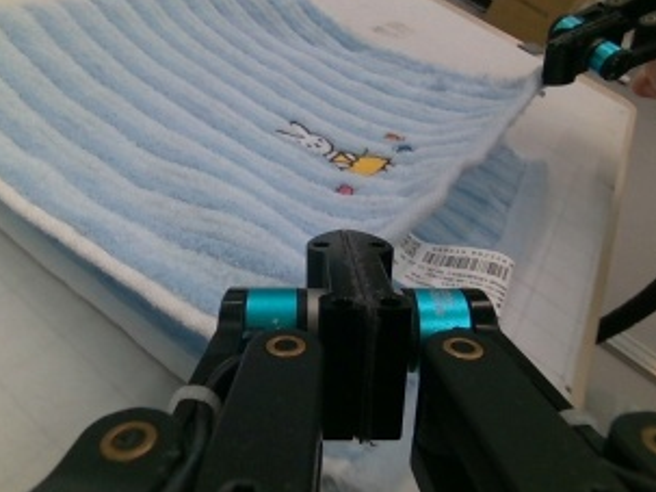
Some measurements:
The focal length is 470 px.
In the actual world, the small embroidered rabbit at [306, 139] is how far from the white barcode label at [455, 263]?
My estimate is 3.9in.
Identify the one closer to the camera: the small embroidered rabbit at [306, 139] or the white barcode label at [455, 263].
Closer: the white barcode label
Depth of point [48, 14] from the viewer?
The camera is 8.9in from point [48, 14].
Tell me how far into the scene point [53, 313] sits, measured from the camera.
It's about 5.4in away.
